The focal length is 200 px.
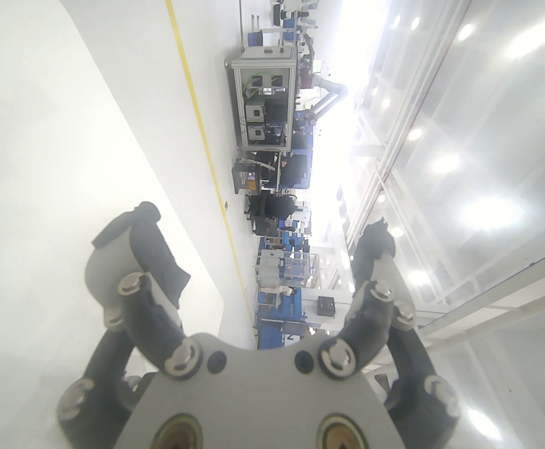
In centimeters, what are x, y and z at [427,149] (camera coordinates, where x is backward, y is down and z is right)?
(-467.5, -172.6, 350.6)

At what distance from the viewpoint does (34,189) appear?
225mm

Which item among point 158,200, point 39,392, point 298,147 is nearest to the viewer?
point 39,392

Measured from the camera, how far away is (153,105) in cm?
125.7

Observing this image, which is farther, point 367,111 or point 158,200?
point 367,111

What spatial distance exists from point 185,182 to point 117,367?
186.6 cm

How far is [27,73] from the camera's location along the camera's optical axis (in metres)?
0.216

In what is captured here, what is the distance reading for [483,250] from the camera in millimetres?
3599

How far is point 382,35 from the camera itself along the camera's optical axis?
5.702 metres

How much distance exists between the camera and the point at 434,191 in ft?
15.002

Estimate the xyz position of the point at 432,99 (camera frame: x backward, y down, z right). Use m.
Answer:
(-4.622, -2.839, 3.608)

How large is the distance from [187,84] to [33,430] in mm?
2003

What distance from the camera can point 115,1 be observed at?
936 millimetres

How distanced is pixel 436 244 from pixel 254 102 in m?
4.688

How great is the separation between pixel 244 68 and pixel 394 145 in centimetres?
489.4

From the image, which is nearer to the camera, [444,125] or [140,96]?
[140,96]

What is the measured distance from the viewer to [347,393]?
0.062 meters
